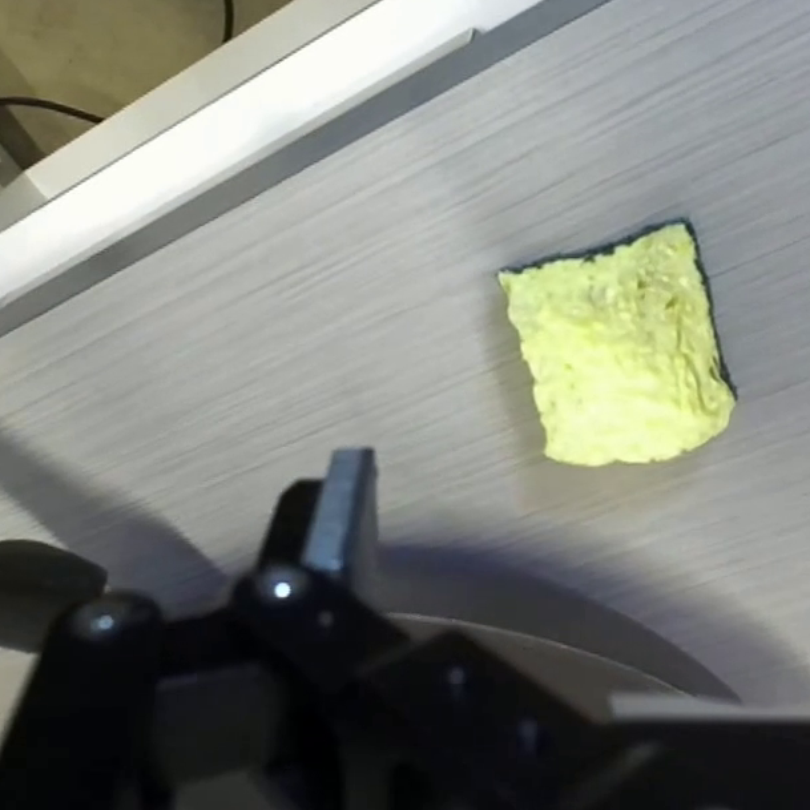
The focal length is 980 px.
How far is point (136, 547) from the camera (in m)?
0.358
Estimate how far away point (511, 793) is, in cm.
8.0
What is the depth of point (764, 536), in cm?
32.3
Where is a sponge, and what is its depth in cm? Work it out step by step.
Position in the image: (624, 350)
Edges: (594, 250), (651, 461)
Apparent span = √((651 - 594)² + (461 - 250)²) = 219 px
Actual span ≈ 6.4 cm
Distance from the camera = focal length × actual span / apparent span = 980 × 6.4 / 219 = 28.6 cm
